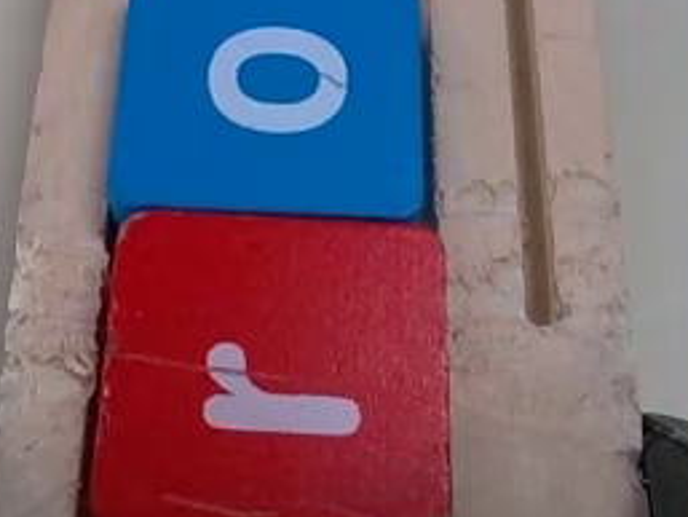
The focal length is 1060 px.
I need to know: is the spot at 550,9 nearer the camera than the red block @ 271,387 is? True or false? false
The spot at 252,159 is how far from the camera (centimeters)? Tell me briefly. 10.0 cm from the camera.
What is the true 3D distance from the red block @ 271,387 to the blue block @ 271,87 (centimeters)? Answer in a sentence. That's roughly 3.0 cm.
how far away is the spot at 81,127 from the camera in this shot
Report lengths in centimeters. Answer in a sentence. Its depth is about 10.5 cm.
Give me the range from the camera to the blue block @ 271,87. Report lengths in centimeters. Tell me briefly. Roughly 10.4 cm.
